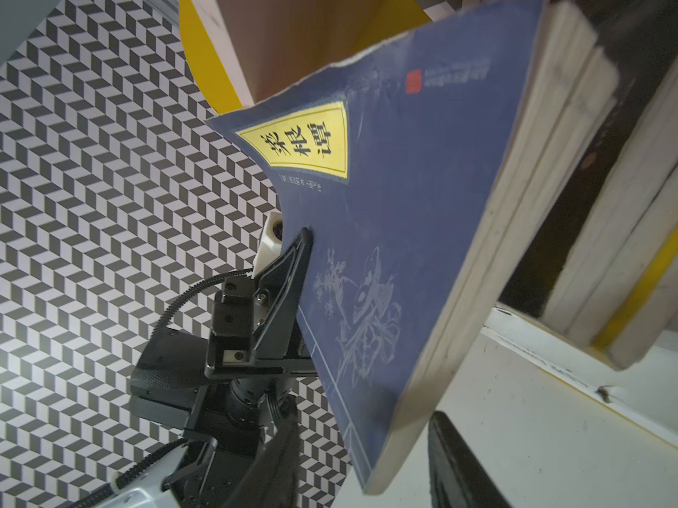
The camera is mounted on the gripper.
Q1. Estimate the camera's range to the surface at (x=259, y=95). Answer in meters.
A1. I'd estimate 0.132 meters.

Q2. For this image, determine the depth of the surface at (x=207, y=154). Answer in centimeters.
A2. Roughly 55.2 centimeters from the viewpoint.

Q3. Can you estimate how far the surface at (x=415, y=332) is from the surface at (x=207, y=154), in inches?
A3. It comes to 23.2 inches.

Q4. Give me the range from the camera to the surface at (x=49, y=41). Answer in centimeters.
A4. I'd estimate 46.9 centimeters.

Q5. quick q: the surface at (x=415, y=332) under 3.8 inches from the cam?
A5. Yes.

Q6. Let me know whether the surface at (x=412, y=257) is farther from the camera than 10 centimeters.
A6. No.

